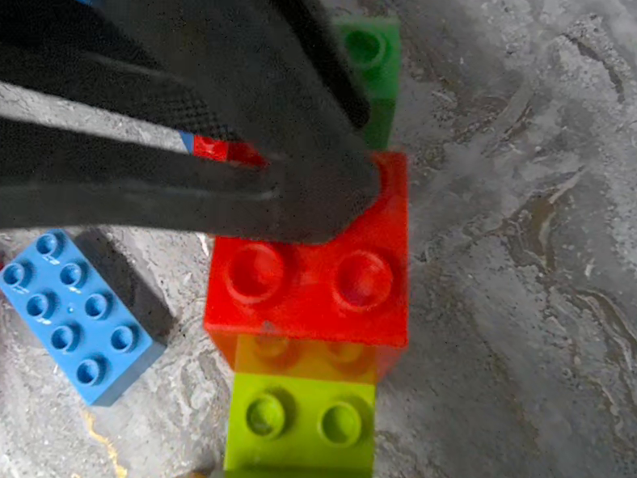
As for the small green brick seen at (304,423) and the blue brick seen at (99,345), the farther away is the blue brick.
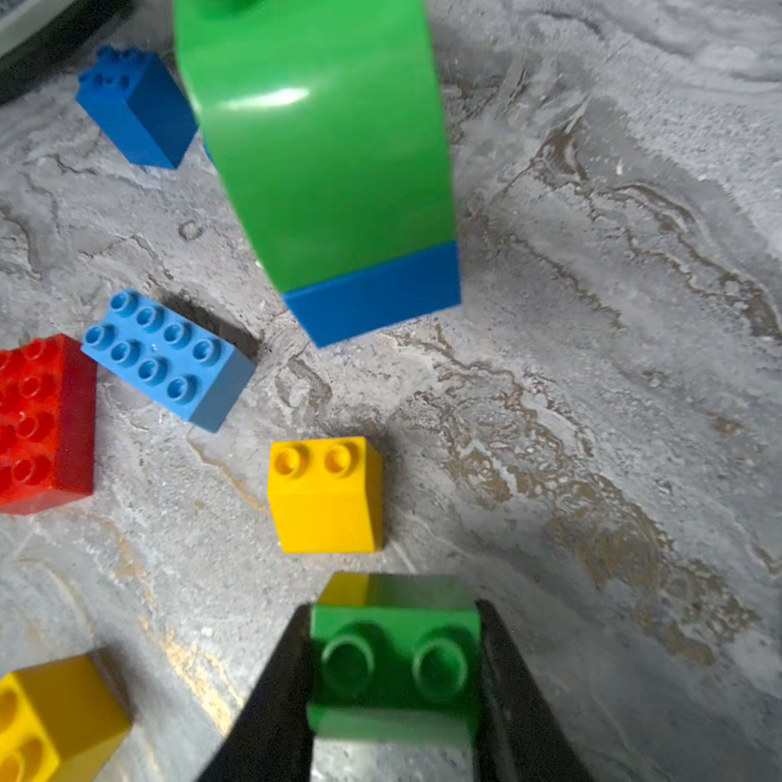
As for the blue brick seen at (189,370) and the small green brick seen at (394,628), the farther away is the blue brick.
